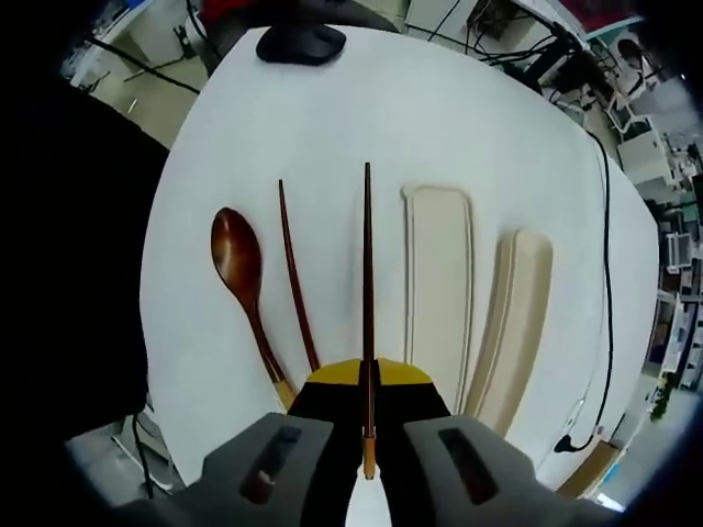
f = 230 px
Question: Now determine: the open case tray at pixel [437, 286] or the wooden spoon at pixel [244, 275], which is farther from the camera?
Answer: open case tray

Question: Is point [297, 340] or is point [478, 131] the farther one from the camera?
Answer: point [478, 131]

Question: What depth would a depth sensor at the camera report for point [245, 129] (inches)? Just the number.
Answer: 6

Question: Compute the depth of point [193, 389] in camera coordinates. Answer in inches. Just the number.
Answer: 6

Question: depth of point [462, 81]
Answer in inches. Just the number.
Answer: 7

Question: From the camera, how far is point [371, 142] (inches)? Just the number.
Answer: 7

